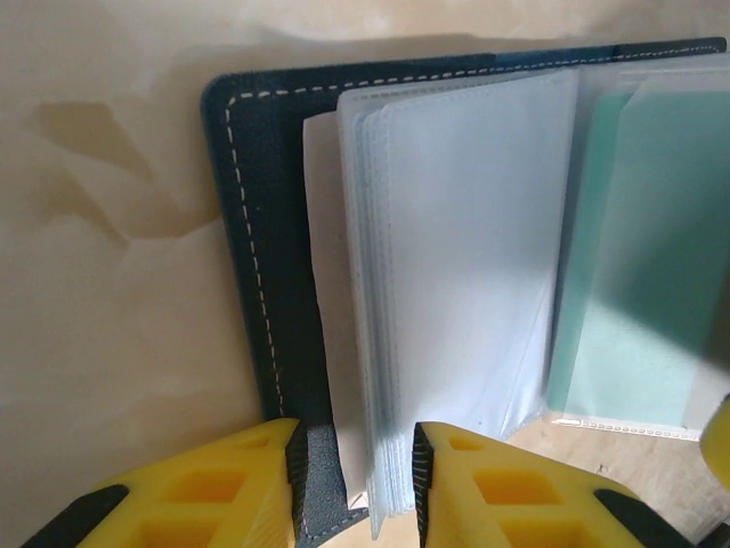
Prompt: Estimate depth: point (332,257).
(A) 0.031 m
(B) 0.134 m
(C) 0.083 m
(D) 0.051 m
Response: (C)

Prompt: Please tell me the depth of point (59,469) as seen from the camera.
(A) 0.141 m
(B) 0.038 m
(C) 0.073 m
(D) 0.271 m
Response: (C)

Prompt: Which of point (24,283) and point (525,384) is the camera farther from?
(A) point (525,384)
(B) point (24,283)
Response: (A)

